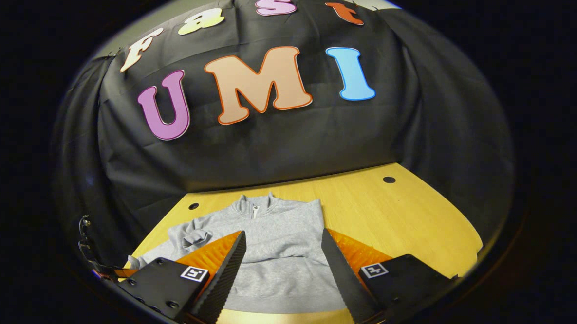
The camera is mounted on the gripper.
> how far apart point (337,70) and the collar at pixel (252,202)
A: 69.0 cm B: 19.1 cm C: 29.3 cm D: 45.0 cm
A: 69.0 cm
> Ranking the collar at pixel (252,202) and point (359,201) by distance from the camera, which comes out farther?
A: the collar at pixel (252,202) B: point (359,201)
A: the collar at pixel (252,202)
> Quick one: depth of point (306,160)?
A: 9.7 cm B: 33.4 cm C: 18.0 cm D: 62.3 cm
D: 62.3 cm
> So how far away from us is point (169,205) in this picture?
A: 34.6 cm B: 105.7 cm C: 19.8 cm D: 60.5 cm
D: 60.5 cm
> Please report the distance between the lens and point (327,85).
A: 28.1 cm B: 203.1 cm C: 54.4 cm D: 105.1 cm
C: 54.4 cm
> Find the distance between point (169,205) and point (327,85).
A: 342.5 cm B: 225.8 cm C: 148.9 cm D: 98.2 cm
D: 98.2 cm
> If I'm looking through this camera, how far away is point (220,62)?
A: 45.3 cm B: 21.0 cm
A: 45.3 cm
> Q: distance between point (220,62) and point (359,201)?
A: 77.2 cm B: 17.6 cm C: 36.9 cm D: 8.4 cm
A: 77.2 cm
